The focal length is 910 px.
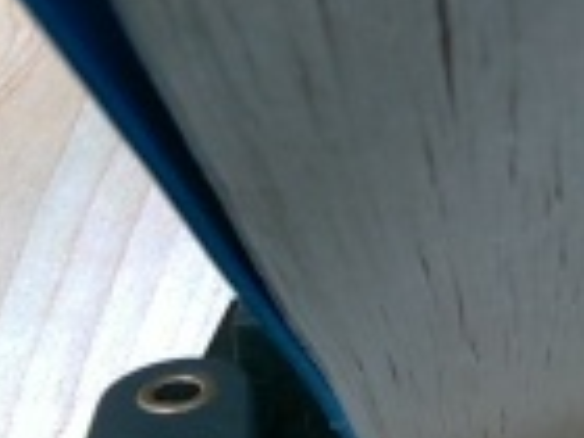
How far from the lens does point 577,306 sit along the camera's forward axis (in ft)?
0.21

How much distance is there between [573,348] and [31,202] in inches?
6.06

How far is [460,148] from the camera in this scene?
0.170ft

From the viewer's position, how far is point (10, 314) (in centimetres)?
18.6

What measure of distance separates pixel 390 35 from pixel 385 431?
1.59 inches

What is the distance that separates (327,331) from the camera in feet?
0.21

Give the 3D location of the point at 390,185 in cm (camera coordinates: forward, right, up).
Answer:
(5.4, 0.6, 0.2)

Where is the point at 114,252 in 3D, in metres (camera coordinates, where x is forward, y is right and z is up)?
(0.190, -0.034, -0.007)

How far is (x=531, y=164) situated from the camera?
0.174ft

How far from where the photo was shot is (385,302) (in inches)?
2.45

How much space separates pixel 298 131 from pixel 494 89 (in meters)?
0.01

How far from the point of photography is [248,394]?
77 millimetres

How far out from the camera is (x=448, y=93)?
49 millimetres

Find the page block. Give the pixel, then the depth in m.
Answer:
(506, 189), 0.055 m

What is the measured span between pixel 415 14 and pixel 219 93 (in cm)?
1.1
